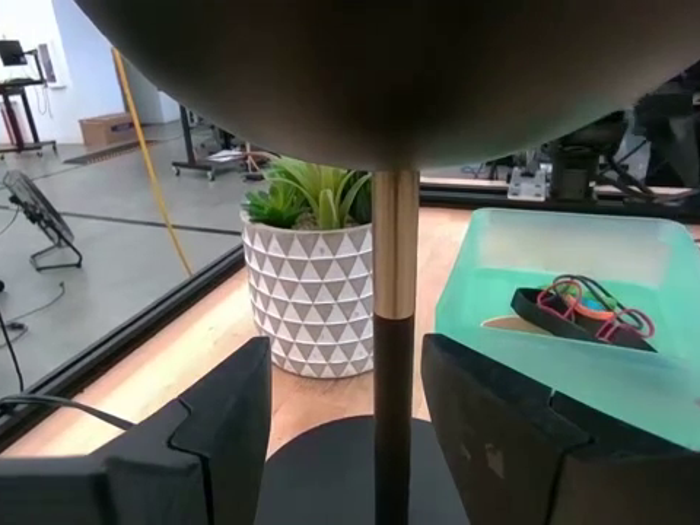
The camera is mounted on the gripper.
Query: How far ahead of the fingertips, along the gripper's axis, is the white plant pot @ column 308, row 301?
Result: 231 mm along the approach axis.
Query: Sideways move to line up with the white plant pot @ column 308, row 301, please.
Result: 5 mm left.
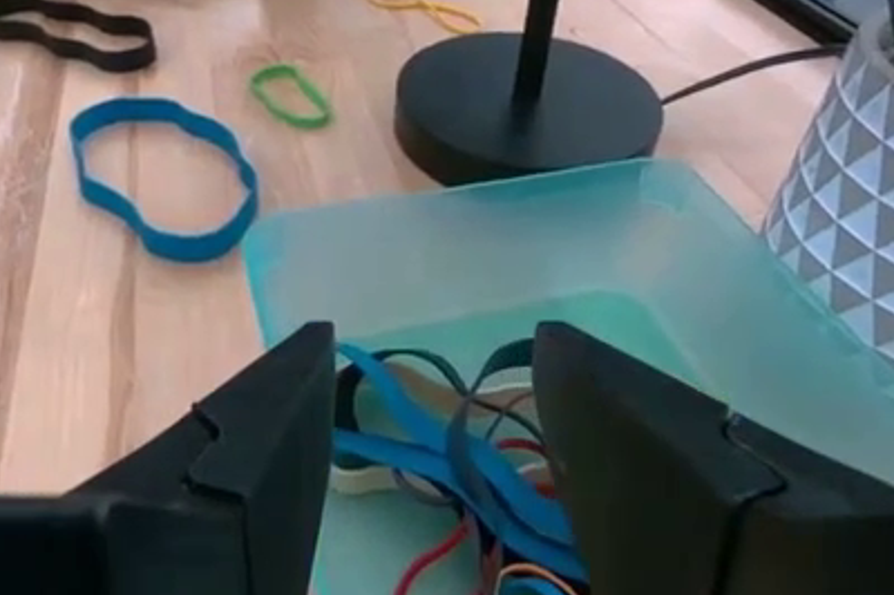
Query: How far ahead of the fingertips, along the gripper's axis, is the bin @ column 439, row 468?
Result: 100 mm along the approach axis.
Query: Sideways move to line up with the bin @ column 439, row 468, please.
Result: 14 mm right.
